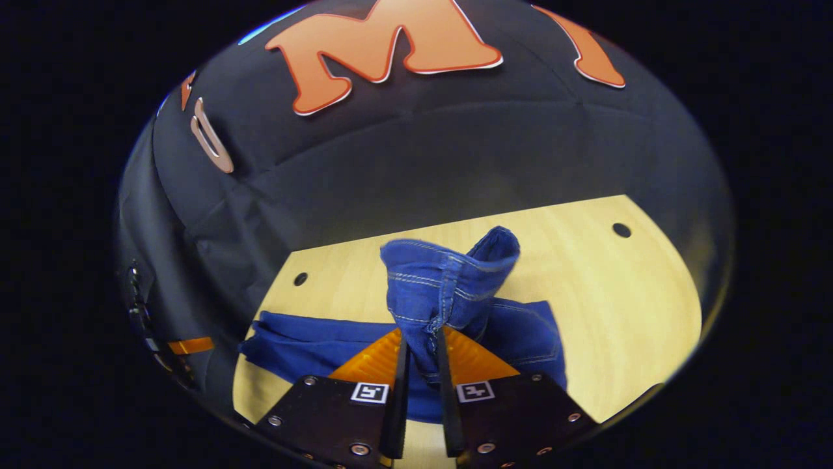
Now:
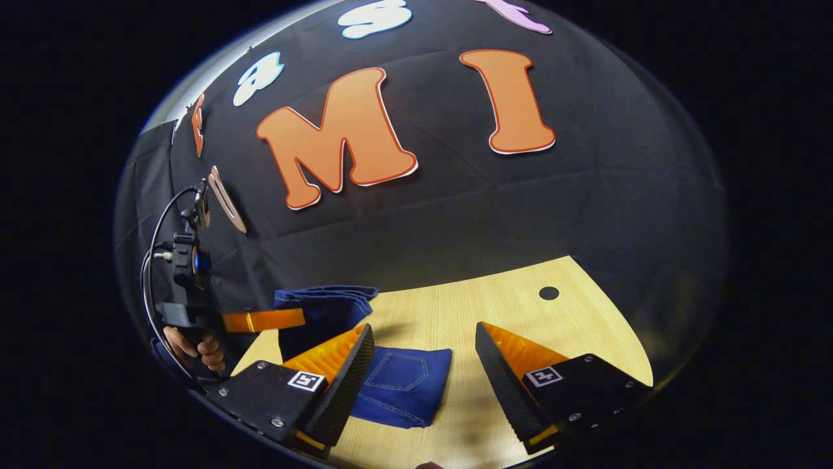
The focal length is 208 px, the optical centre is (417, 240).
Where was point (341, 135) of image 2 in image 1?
[397, 23]
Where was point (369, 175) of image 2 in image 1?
[433, 62]
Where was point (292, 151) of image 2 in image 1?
[316, 46]
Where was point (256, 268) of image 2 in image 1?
[250, 217]
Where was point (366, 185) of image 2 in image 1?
[426, 73]
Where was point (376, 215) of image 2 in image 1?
[435, 116]
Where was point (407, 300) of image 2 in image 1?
[457, 235]
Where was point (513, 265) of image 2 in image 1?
[576, 198]
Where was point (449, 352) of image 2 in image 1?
[546, 304]
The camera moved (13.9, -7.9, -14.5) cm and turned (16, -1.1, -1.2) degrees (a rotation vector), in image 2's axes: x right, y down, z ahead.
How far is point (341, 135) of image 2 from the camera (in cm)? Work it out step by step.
In image 1: (397, 23)
Lens distortion: too large to triangulate
Estimated depth ~ 36.7 cm
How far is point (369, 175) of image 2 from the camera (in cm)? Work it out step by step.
In image 1: (433, 62)
Lens distortion: too large to triangulate
Estimated depth ~ 42.1 cm
